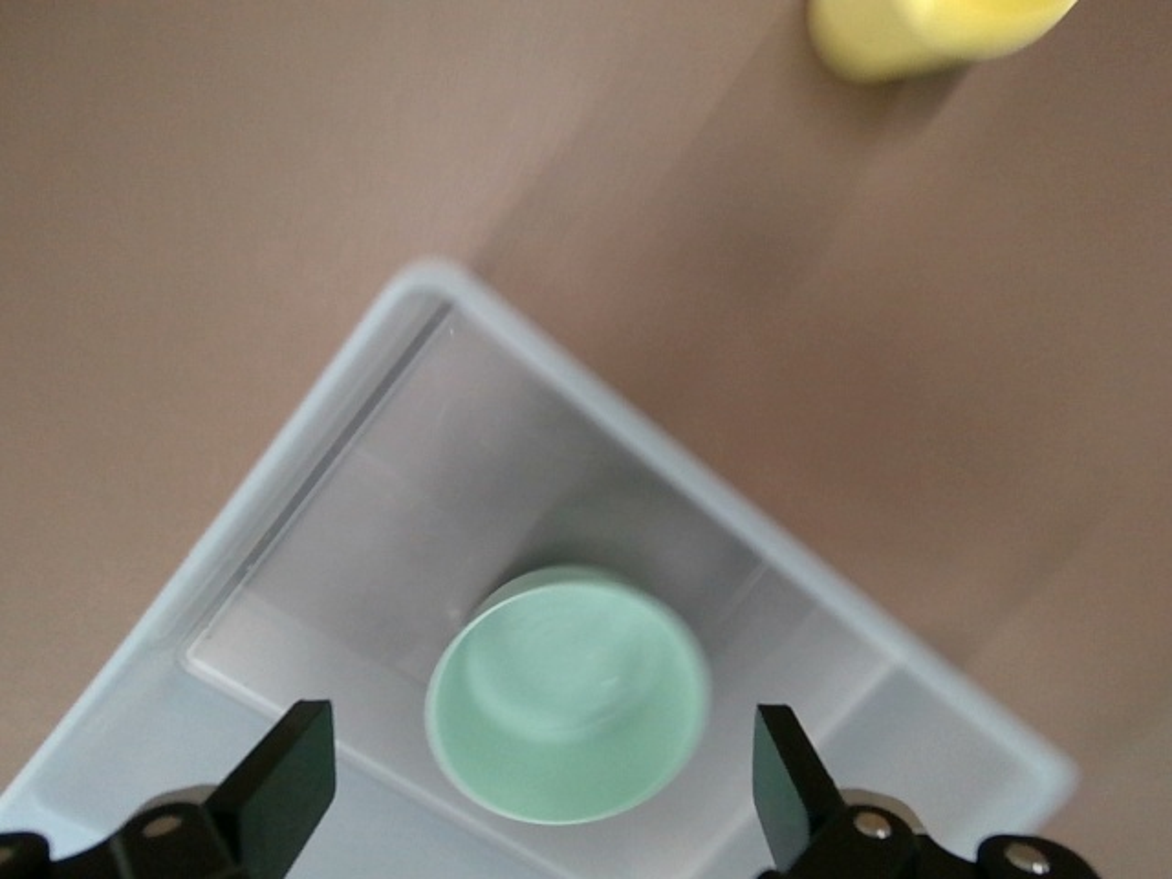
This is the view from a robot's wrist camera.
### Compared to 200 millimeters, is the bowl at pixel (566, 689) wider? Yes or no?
No.

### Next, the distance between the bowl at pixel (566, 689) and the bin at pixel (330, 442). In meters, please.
0.154 meters.

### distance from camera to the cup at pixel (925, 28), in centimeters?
23.3 centimeters.

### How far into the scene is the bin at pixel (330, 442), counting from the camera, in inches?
11.9 inches.

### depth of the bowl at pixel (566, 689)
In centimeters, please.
32.9 centimeters.

